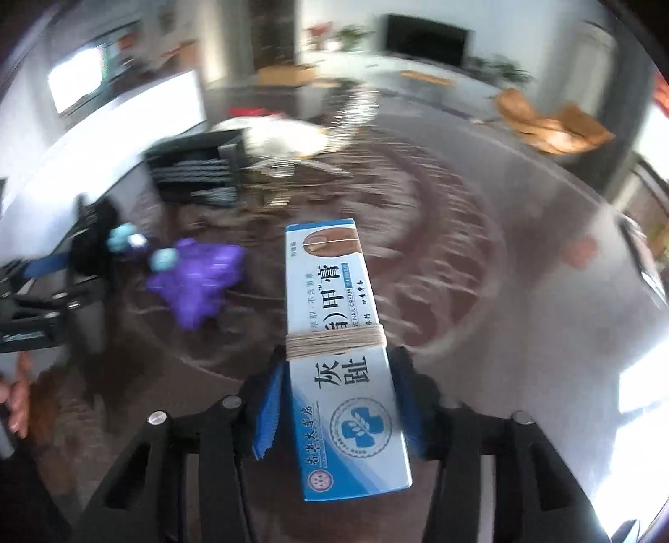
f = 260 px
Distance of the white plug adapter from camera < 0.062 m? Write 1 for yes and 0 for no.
I can't tell, because I don't see any white plug adapter.
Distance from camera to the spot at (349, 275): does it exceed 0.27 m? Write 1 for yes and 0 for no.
0
